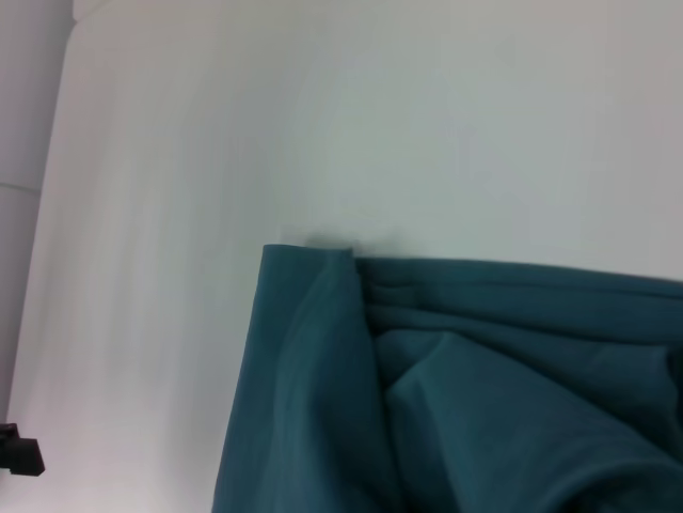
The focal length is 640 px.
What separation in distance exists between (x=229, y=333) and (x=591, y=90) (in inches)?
10.37

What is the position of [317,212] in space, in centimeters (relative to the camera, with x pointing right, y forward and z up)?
(-1.7, 37.0, 2.8)

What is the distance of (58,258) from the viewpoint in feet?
2.172

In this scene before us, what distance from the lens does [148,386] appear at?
49.1cm

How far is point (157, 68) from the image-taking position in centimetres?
55.5

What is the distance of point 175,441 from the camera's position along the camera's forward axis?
0.447 m

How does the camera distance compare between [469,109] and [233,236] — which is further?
[233,236]

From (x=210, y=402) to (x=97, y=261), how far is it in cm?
23.6

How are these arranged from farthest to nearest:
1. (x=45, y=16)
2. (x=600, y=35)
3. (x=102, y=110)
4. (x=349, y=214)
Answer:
(x=45, y=16) > (x=102, y=110) > (x=349, y=214) > (x=600, y=35)

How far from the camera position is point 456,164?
29.8 centimetres

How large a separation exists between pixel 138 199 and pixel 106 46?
0.200 m

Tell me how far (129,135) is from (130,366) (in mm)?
205

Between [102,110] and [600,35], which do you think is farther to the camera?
[102,110]

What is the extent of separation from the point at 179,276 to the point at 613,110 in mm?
334

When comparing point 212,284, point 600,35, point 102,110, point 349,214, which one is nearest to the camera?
point 600,35

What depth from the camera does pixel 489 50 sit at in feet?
0.957

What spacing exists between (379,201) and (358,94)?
67 millimetres

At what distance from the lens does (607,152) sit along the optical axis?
240 millimetres

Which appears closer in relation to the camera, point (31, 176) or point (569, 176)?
point (569, 176)

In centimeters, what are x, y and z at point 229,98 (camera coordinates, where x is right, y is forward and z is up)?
(-8.4, 46.2, 11.5)

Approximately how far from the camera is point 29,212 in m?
0.925

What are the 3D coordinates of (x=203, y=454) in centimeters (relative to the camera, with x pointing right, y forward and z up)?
(-9.2, 41.7, -12.4)

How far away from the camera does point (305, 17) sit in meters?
0.406
